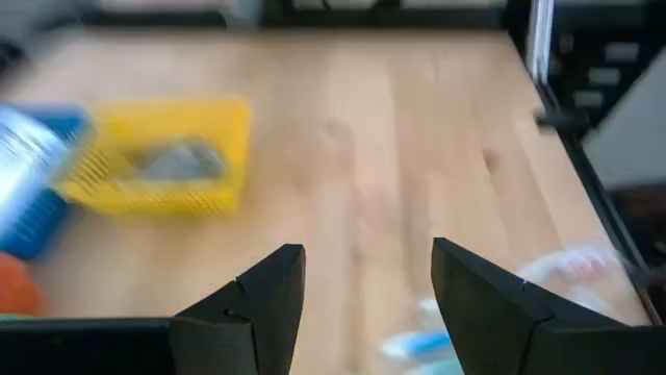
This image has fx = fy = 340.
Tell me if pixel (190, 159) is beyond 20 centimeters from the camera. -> yes
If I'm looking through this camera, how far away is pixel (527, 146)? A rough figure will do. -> 38 centimeters
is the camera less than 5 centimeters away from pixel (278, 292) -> no
